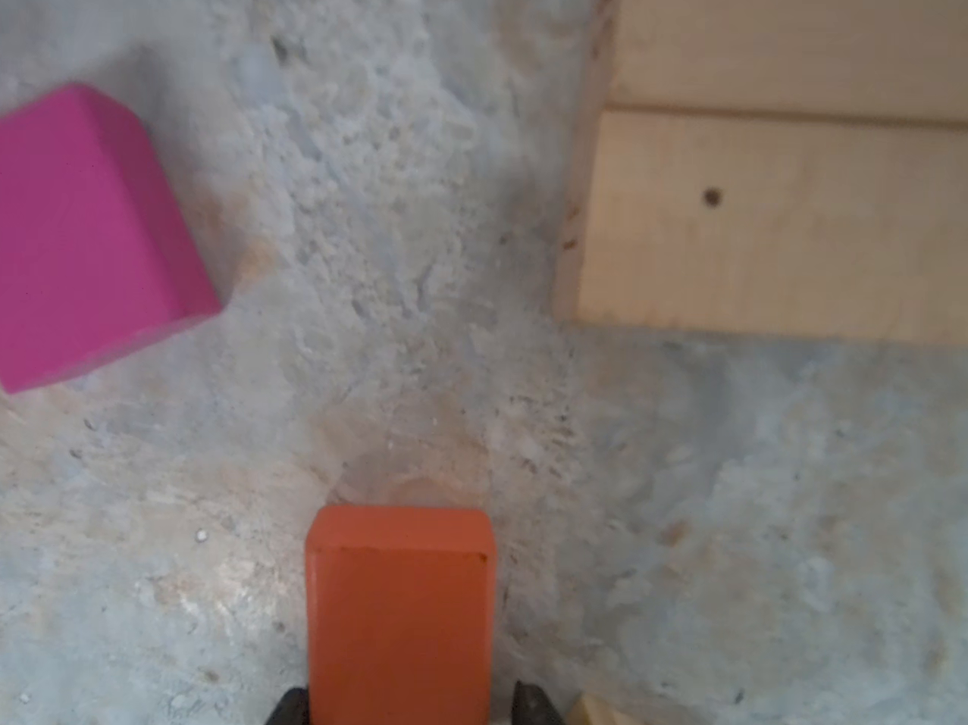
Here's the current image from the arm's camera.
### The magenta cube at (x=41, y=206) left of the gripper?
yes

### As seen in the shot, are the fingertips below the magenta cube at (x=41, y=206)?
yes

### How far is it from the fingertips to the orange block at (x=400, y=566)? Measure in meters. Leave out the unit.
0.034

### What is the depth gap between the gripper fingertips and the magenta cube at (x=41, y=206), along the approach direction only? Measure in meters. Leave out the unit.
0.011

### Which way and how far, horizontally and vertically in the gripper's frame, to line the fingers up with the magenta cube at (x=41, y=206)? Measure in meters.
0.048 left, 0.081 up

